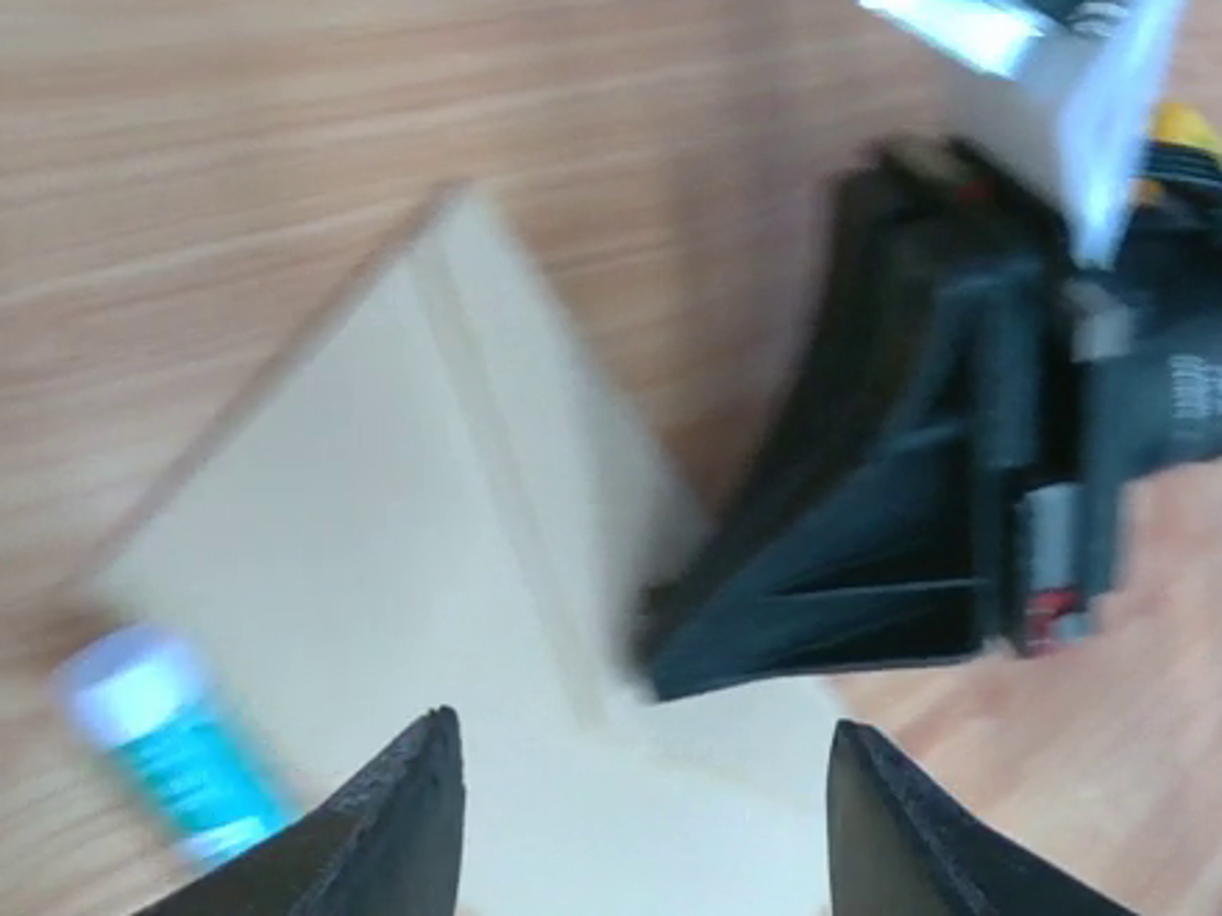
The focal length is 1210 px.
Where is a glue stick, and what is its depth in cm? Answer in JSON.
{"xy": [140, 703], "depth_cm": 19.6}
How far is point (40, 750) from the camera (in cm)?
20.4
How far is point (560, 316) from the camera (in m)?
0.27
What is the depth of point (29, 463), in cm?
19.7
